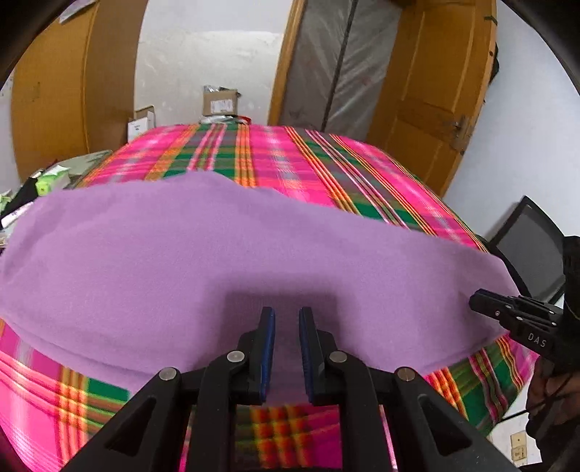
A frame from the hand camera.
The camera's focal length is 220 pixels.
How far away does the spot at pixel column 228, row 128 sit from the point where this was shot (inches)? Number only.
20
how far away is the purple garment near column 218, row 261 from the camera in this shot
Report lengths in inches. Number only.
6
Between the spot at pixel column 249, row 127 and the spot at pixel column 212, row 142, which is nearer the lens?
spot at pixel column 212, row 142
Could you estimate how far the spot at pixel column 356, row 91 is from the camera (inches)? Number only.
53
What distance separates the spot at pixel column 219, row 99 from the camera (inches)? Number only.
40
What depth does the camera see the spot at pixel column 360, row 288 at (inches)? Number only.
7
